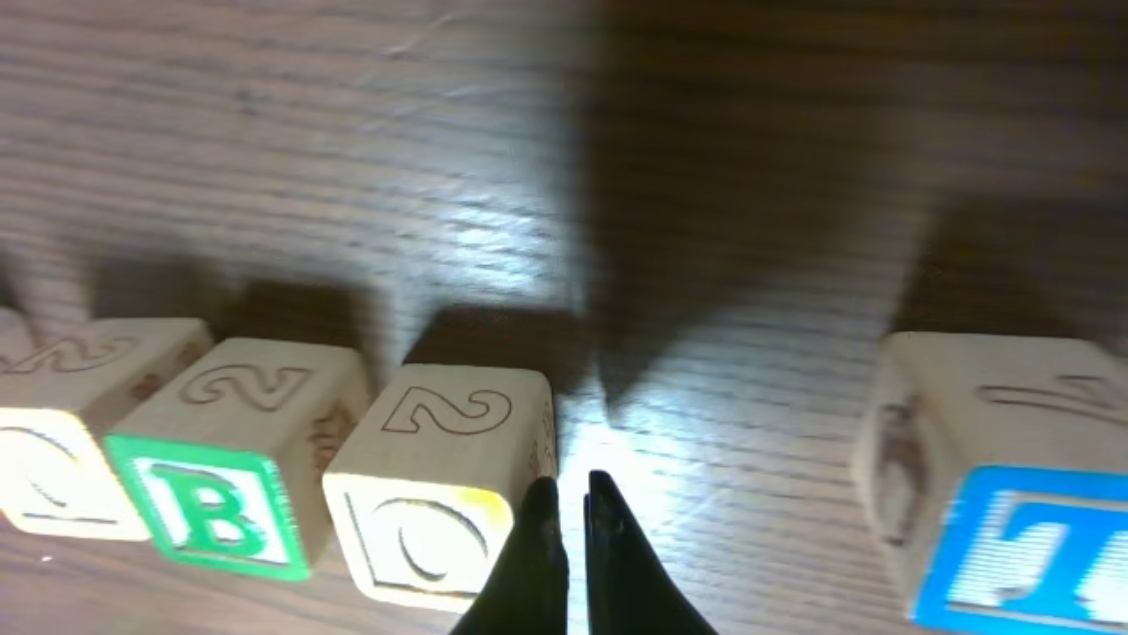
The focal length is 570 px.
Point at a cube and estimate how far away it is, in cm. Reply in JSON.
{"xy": [445, 455], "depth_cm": 8.6}
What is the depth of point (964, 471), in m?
0.068
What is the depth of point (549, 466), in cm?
10.7
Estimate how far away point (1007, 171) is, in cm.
7.7
